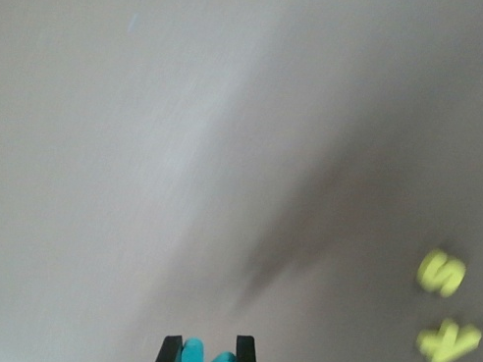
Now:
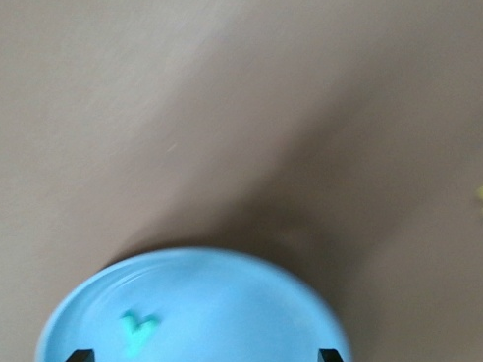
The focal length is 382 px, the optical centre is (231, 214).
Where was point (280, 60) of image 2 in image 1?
[213, 272]
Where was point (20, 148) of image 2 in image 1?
[29, 360]
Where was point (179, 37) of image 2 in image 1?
[132, 268]
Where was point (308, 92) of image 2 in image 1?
[241, 291]
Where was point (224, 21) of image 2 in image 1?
[163, 252]
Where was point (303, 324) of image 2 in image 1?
out of view
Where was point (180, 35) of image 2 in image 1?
[132, 267]
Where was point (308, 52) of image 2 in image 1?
[234, 263]
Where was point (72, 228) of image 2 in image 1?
out of view
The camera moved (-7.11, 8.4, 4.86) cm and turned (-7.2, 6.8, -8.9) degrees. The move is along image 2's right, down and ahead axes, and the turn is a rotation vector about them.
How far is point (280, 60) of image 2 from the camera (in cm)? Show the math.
Match in image 1: (213, 272)
Lens distortion: small
Without the rotation = (213, 272) rotated by (7.2, -6.8, 8.9) degrees = (163, 217)
Shift in y = 217 - 60 = 157 px
Pixels from centre = 217 - 214 = 3 px
Depth = (focal length * move down - pixels from centre * move ahead) / shift = (382 * 8.4 - 3 * 4.86) / 157 = (3208.8 - 14.58) / 157 = 3194.22 / 157 = 20.3 cm
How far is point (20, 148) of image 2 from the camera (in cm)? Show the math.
Match in image 1: (29, 360)
Lens distortion: small
Without the rotation = (29, 360) rotated by (7.2, -6.8, 8.9) degrees = (-42, 279)
Shift in y = 279 - 148 = 131 px
Pixels from centre = 279 - 214 = 65 px
Depth = (focal length * move down - pixels from centre * move ahead) / shift = (382 * 8.4 - 65 * 4.86) / 131 = (3208.8 - 315.9) / 131 = 2892.9 / 131 = 22.1 cm
